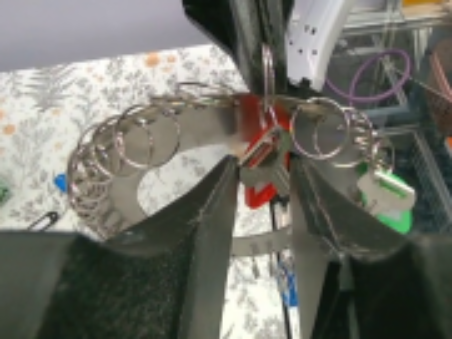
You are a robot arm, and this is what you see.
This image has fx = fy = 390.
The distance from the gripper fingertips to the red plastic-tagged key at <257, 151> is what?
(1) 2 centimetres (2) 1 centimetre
(2) 1 centimetre
